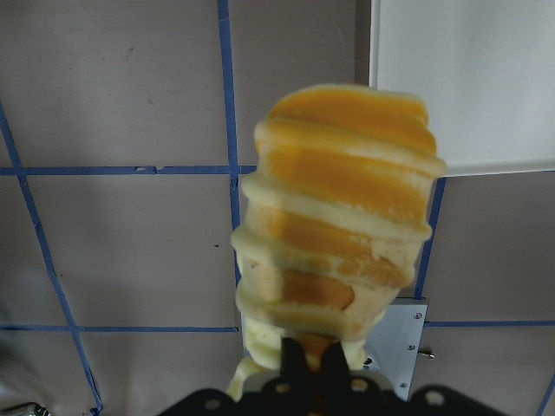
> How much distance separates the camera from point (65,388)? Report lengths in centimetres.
Roughly 64.2 centimetres.
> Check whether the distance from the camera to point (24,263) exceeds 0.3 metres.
yes
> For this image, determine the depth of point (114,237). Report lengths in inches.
Roughly 19.8 inches.
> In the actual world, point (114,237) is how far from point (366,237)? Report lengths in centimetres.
It comes to 43.7 centimetres.
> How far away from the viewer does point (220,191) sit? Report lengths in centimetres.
I'd say 47.0 centimetres.
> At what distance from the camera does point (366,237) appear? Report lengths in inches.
Approximately 5.2 inches.
